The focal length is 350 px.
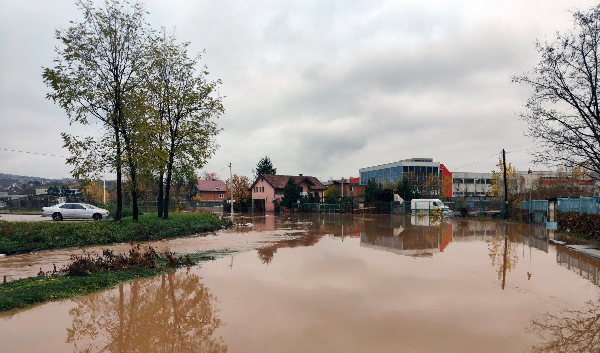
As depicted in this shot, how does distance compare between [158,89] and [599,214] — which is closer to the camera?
[599,214]

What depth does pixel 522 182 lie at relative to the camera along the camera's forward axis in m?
36.9

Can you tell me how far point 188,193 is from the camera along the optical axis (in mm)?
77125

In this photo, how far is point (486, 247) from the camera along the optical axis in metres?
15.2

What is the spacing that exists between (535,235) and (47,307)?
22.0m

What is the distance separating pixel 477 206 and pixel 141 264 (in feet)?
125

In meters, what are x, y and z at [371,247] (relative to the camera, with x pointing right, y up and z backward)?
(3.16, -3.15, -15.41)

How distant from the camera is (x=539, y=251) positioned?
45.2ft

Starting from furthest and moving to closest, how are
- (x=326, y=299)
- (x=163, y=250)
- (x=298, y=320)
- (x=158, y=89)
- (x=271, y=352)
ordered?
(x=158, y=89) → (x=163, y=250) → (x=326, y=299) → (x=298, y=320) → (x=271, y=352)

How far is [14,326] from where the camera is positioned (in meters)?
6.02

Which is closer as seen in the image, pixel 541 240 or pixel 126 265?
pixel 126 265

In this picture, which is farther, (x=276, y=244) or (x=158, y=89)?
(x=158, y=89)

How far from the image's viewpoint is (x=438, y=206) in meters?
39.4

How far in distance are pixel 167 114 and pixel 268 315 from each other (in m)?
21.8

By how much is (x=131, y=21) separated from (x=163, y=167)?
866 centimetres

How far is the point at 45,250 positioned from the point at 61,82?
30.3ft

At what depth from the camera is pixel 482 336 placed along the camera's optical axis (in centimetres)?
540

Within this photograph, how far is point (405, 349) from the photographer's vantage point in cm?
496

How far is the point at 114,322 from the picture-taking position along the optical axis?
6188mm

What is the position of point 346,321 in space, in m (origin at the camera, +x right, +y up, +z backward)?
(0.81, -2.52, -6.06)

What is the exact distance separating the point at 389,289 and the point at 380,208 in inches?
1561

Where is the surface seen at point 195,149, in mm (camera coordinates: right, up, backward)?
(-7567, 1960, -25422)

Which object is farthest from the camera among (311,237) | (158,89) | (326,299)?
(158,89)
